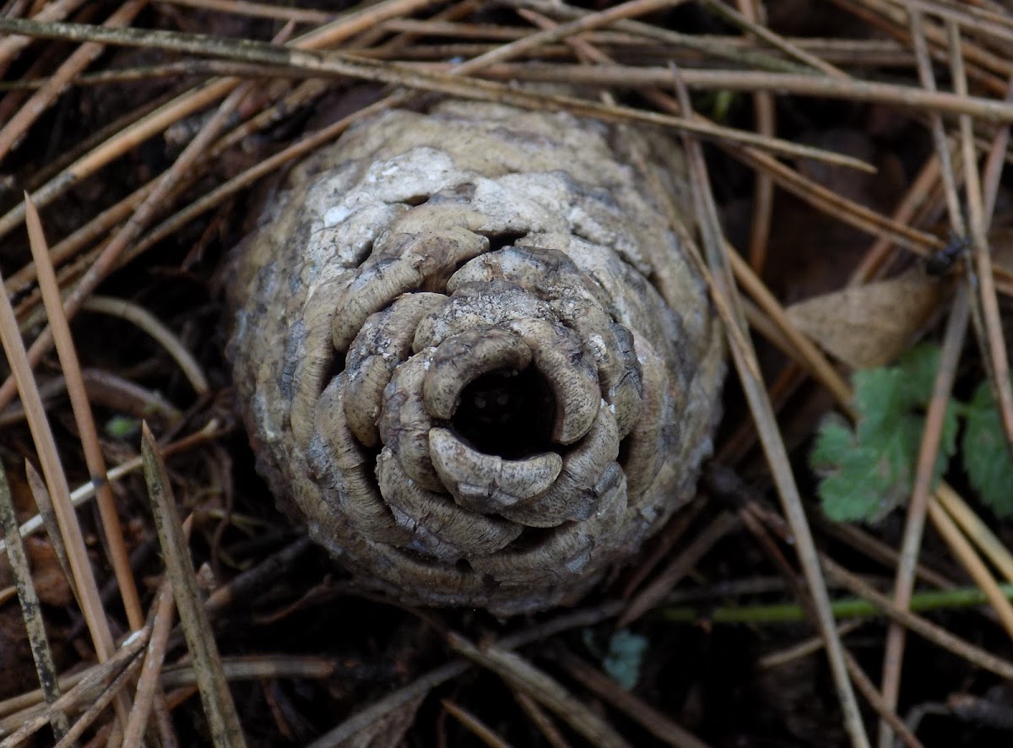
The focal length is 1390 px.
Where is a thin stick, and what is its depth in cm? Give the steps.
Pixel: (85, 420)
Opposite edges: (24, 196), (140, 627)
Size in pixels = √((140 − 24)² + (627 − 196)²) = 446 px
Real size ≈ 4.6 cm
Distance = focal length × real size / size in pixels = 1390 × 4.6 / 446 = 14.3 cm
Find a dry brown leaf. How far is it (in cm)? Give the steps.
Pixel: (870, 318)
Opposite edges: (805, 333), (941, 298)
Size in pixels = √((941 − 805)² + (333 − 298)²) = 140 px
Real size ≈ 1.6 cm
Distance = focal length × real size / size in pixels = 1390 × 1.6 / 140 = 15.9 cm
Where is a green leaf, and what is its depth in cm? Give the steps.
Pixel: (880, 440)
Opposite edges: (834, 519), (935, 347)
Size in pixels = √((935 − 834)² + (519 − 347)²) = 199 px
Real size ≈ 2.2 cm
Distance = focal length × real size / size in pixels = 1390 × 2.2 / 199 = 15.4 cm
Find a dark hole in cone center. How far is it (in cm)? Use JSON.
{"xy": [507, 414], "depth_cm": 12.6}
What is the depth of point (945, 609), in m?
0.159
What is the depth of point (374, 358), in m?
0.120
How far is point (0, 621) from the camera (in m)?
0.143
